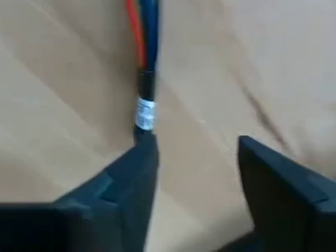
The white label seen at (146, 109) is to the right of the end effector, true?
No.
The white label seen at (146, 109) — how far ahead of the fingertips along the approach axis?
3.8cm.
